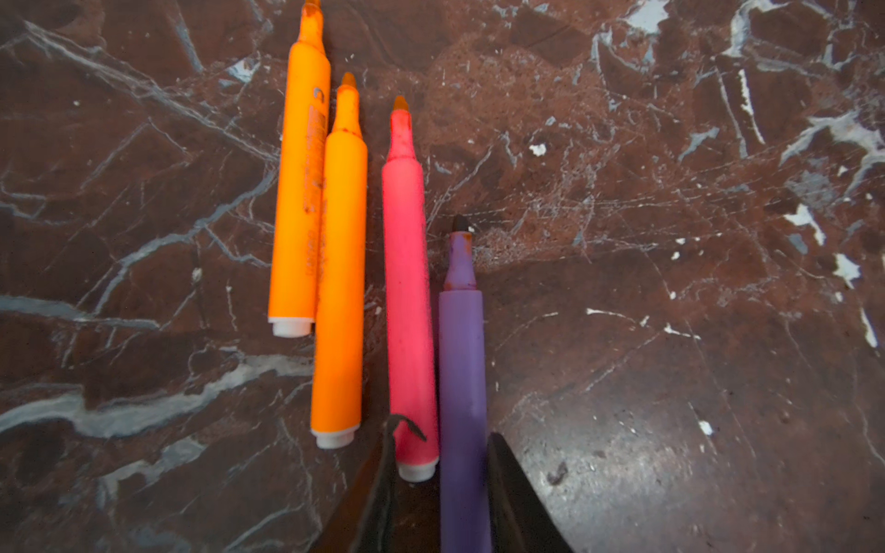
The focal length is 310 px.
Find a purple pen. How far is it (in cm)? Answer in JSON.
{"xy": [465, 528], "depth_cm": 9.3}
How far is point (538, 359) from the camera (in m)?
0.113
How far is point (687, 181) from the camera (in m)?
0.124
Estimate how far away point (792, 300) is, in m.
0.118
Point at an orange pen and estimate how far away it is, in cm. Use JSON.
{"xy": [299, 189], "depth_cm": 10.5}
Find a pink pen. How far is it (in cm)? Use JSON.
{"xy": [410, 340], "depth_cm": 9.9}
